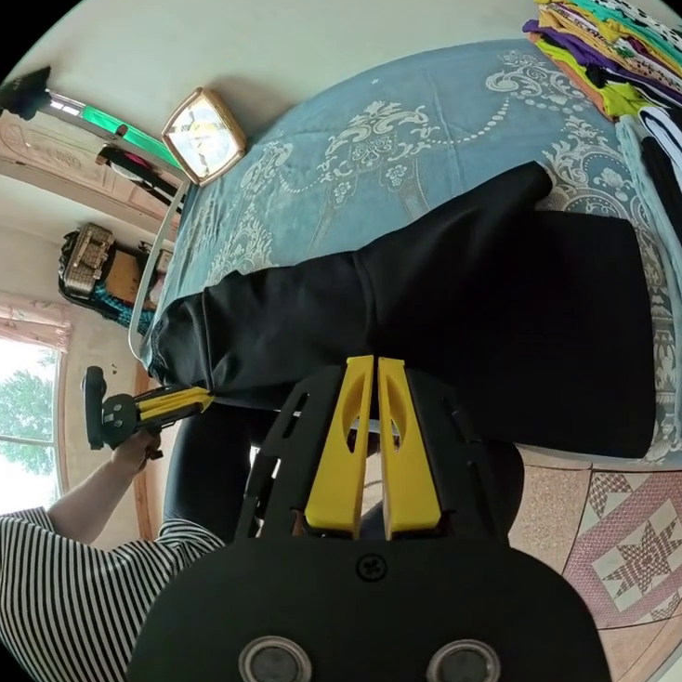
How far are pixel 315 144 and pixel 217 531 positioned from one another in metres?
1.023

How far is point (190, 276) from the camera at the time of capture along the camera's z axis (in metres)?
0.939

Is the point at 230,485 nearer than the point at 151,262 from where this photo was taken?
Yes

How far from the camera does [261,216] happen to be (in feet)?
2.344

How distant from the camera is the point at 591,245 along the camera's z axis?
227 mm

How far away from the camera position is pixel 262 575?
4.0 cm

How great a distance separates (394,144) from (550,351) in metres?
0.539

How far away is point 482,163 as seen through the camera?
36.3cm

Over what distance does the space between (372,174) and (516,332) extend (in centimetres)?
44.5

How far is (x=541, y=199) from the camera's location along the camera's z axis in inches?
11.24

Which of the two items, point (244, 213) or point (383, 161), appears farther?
point (244, 213)

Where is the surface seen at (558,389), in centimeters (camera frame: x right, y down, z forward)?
(25.4, 5.2, 23.3)

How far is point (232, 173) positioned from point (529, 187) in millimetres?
1175

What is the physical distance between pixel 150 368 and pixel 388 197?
0.951 m

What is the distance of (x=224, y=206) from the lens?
92.6 cm

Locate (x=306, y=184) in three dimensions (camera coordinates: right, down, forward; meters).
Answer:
(-0.101, -0.415, 0.631)

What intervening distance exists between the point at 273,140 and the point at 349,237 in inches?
29.92

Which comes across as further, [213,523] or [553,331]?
[213,523]

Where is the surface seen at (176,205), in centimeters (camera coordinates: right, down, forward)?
(-90.2, -73.7, 117.4)

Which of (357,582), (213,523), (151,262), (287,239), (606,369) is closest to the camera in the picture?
(357,582)

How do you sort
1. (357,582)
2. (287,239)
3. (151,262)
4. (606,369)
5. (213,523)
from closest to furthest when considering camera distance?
(357,582) < (606,369) < (213,523) < (287,239) < (151,262)

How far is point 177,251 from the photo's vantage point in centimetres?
112.8

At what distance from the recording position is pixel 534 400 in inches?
9.78
